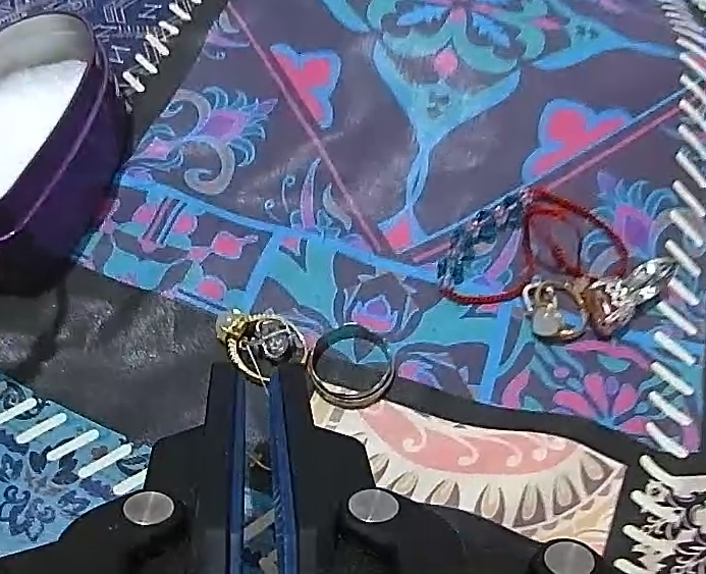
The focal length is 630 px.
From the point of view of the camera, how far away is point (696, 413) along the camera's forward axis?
154 millimetres

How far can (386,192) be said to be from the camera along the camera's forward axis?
194 millimetres

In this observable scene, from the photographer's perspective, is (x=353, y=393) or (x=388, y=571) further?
(x=353, y=393)

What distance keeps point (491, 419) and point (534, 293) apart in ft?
0.139

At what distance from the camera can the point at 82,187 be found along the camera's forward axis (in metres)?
0.174

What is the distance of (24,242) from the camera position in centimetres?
15.6

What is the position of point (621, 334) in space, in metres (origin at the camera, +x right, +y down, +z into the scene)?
(0.079, 0.015, 0.173)

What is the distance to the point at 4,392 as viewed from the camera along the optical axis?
0.150 meters

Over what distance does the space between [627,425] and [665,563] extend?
1.59 inches

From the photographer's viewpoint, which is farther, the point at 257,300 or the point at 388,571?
the point at 257,300

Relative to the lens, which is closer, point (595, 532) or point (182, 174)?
point (595, 532)

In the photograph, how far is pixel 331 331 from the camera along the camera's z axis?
17.0cm

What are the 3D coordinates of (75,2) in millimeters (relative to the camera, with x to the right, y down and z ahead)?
(-122, -128, 242)

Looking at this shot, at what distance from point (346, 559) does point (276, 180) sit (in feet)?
0.452

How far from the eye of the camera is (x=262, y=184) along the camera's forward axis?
0.635ft

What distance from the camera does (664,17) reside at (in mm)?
217

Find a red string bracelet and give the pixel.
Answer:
(558, 226)

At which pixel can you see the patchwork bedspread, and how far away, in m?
(468, 13), 0.206 m

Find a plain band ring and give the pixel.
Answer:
[351, 364]

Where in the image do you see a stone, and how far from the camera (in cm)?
(269, 346), 16.5 cm
